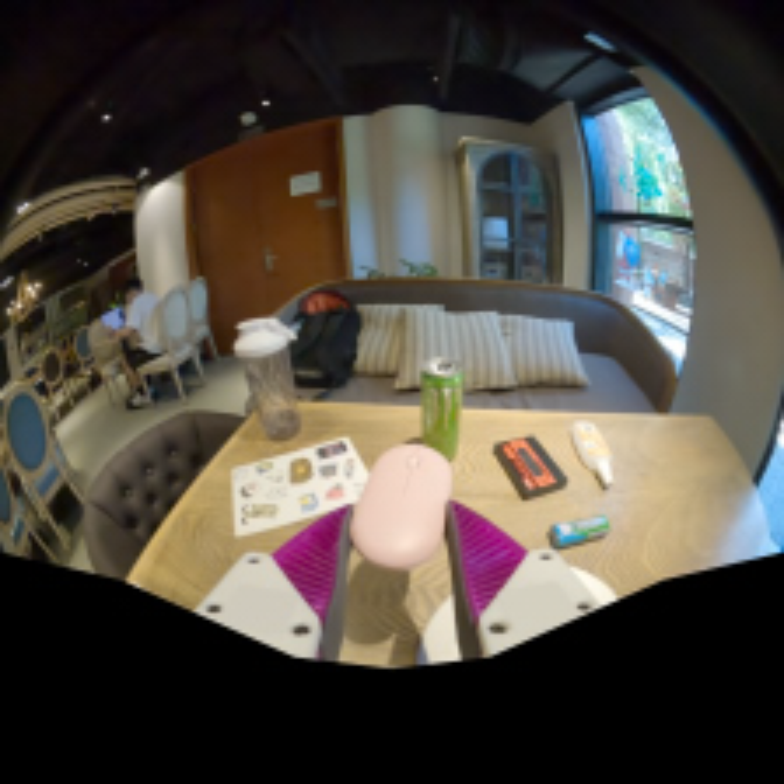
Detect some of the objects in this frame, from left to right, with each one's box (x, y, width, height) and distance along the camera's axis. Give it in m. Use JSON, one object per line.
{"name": "blue white chair", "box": [136, 287, 70, 115], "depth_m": 2.011}
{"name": "blue white chair", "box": [189, 276, 31, 84], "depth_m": 2.553}
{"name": "sticker sheet", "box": [231, 438, 137, 98], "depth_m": 0.421}
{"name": "clear plastic bottle", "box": [234, 318, 67, 123], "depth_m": 0.437}
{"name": "black backpack", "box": [290, 290, 70, 98], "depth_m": 1.226}
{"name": "striped pillow", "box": [354, 304, 90, 70], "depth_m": 1.301}
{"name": "striped pillow", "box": [396, 312, 122, 80], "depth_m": 1.185}
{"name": "green soda can", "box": [420, 357, 42, 101], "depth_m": 0.391}
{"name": "black and red cassette", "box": [494, 438, 73, 62], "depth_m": 0.422}
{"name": "striped pillow", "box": [500, 315, 88, 70], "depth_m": 1.109}
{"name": "blue green battery", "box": [550, 514, 59, 36], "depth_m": 0.287}

